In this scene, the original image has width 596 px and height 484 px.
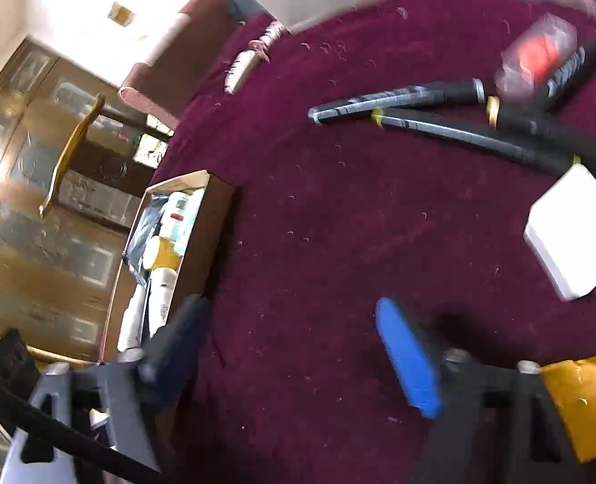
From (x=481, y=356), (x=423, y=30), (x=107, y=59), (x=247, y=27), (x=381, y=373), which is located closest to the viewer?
(x=481, y=356)

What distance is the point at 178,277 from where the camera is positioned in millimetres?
227

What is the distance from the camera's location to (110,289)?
2.666m

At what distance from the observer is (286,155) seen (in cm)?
24.3

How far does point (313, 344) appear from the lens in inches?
6.57

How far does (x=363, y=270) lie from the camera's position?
0.163 meters

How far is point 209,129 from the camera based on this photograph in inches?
14.96

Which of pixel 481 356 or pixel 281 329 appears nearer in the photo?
pixel 481 356

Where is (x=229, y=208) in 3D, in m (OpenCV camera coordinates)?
(-0.069, -0.033, 0.273)

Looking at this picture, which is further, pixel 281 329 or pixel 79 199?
pixel 79 199

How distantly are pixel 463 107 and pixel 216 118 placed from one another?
1.148 ft

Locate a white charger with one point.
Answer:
[576, 234]

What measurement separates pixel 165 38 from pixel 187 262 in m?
1.472

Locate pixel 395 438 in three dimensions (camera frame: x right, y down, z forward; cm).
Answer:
(5.2, 10.5, 11.5)

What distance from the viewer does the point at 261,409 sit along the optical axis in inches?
6.78

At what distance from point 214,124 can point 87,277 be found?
313.8 centimetres

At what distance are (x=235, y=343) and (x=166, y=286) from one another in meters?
0.100

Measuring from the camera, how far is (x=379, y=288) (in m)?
0.153
